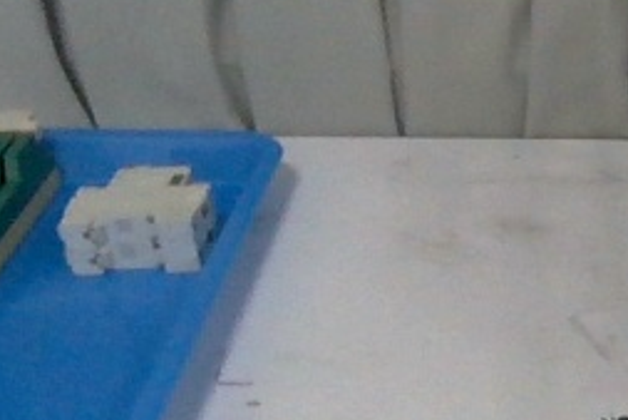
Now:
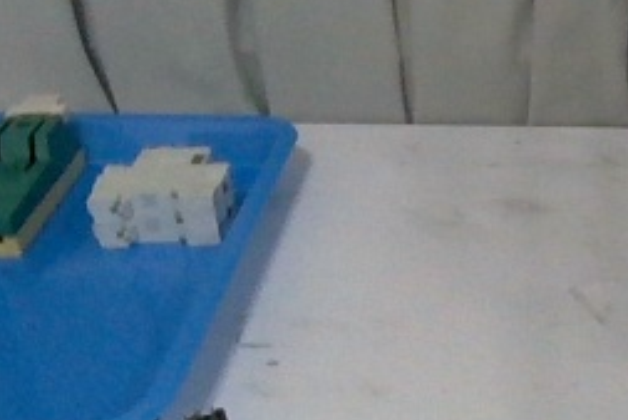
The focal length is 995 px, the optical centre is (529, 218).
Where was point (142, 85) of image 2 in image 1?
[121, 97]
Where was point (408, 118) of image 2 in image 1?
[400, 130]
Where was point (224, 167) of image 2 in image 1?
[204, 188]
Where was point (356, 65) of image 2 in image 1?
[344, 77]
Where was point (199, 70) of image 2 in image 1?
[180, 83]
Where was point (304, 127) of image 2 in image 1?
[290, 142]
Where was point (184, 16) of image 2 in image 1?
[163, 26]
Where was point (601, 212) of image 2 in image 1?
[603, 233]
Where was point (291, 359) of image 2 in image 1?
[273, 398]
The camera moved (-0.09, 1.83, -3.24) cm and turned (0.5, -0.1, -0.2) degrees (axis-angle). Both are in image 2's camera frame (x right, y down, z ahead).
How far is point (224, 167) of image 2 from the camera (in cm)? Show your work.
Match in image 1: (204, 188)
Lens distortion: small
With the camera's turn undone = (204, 188) rotated by (-0.5, 0.1, 0.2) degrees = (206, 196)
Shift in y = 196 - 167 = 29 px
Pixels from centre = 196 - 218 = -22 px
Depth = (focal length * move down - pixels from centre * move ahead) / shift = (995 * 1.83 - (-22) * (-3.24)) / 29 = (1820.85 - 71.28) / 29 = 1749.57 / 29 = 60.3 cm
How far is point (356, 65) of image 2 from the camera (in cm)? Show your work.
Match in image 1: (344, 77)
Lens distortion: small
With the camera's turn undone = (344, 77) rotated by (-0.5, 0.1, 0.2) degrees = (346, 85)
Shift in y = 85 - 65 = 20 px
Pixels from centre = 85 - 218 = -133 px
Depth = (focal length * move down - pixels from centre * move ahead) / shift = (995 * 1.83 - (-133) * (-3.24)) / 20 = (1820.85 - 430.92) / 20 = 1389.93 / 20 = 69.5 cm
